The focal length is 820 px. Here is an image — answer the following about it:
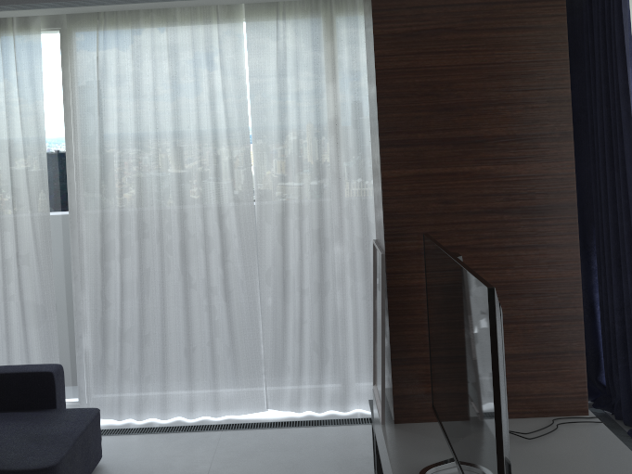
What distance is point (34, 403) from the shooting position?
4602mm

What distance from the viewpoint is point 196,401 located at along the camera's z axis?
17.1 ft

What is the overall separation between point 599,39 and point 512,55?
160 cm

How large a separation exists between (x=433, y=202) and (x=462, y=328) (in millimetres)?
962

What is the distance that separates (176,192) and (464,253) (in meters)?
2.23

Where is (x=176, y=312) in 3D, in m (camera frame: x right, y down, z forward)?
(-0.87, 0.46, 5.19)

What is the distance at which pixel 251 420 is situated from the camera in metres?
5.17

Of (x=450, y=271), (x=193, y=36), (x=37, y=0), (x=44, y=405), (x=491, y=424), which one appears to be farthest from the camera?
(x=193, y=36)

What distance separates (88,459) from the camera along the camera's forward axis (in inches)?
170

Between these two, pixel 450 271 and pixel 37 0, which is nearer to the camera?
pixel 37 0

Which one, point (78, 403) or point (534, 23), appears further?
point (78, 403)

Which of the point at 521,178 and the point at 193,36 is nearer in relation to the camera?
the point at 521,178

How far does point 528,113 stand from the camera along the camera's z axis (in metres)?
3.35

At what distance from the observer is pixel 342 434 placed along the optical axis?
16.0ft

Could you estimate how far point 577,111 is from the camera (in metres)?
5.03

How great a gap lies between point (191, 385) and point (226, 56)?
2.05 m

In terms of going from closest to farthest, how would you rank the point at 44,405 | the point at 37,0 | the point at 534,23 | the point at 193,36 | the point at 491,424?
the point at 37,0 < the point at 491,424 < the point at 534,23 < the point at 44,405 < the point at 193,36

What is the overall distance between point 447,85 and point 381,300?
3.02 ft

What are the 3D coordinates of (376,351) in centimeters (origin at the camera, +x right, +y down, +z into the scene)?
(28, 52, 389)

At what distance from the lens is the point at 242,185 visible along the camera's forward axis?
5074mm

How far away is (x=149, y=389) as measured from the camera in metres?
5.22

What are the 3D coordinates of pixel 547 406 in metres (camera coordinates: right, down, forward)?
(0.94, 0.69, 3.48)

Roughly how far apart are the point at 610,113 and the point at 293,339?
2.31 m
